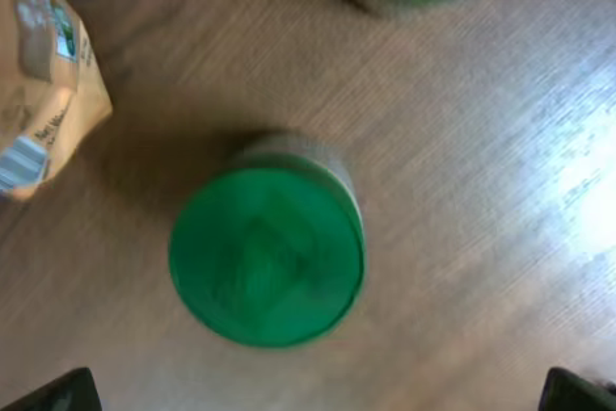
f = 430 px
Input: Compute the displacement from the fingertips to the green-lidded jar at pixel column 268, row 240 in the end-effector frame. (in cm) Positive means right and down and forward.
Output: [-1.8, -1.2, +5.3]
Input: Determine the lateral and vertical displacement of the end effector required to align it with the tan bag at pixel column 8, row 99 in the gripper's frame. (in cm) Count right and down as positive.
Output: [-10.4, -5.4]
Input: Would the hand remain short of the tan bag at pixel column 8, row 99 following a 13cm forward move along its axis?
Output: no
